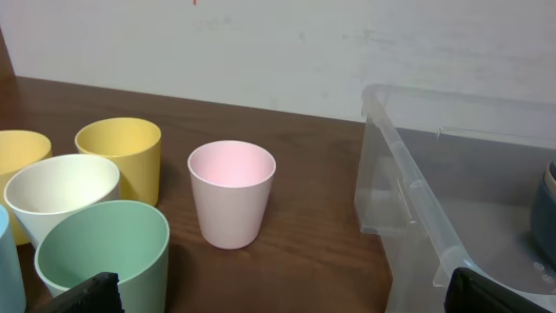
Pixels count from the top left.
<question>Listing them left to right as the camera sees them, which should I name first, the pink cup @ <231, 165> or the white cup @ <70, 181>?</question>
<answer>the white cup</answer>
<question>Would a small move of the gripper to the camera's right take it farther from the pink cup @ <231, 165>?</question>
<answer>yes</answer>
